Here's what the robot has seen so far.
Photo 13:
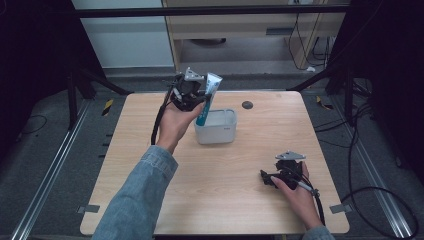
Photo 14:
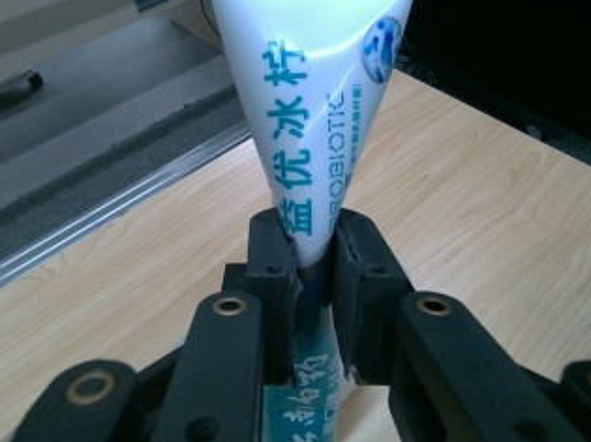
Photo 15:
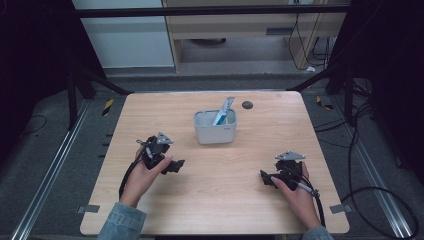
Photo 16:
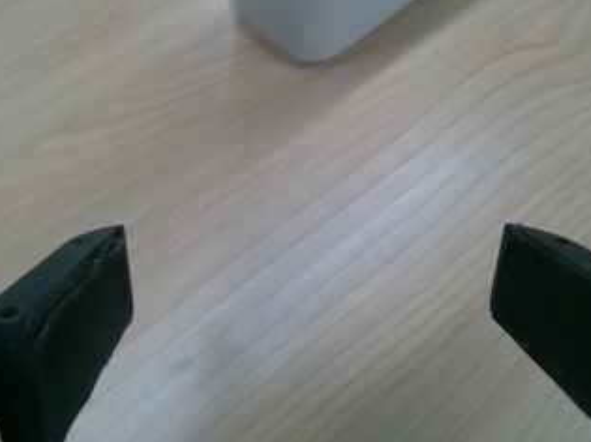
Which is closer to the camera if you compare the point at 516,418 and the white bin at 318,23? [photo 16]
point at 516,418
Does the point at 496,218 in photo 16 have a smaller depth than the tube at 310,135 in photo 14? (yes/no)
no
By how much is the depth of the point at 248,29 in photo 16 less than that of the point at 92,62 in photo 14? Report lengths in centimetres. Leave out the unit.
150.2
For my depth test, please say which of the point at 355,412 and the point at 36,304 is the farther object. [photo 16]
point at 355,412
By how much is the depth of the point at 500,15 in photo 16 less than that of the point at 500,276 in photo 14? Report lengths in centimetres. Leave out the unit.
15.9
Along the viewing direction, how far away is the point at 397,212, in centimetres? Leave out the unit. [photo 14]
42.1
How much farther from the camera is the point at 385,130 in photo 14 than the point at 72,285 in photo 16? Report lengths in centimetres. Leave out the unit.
43.0
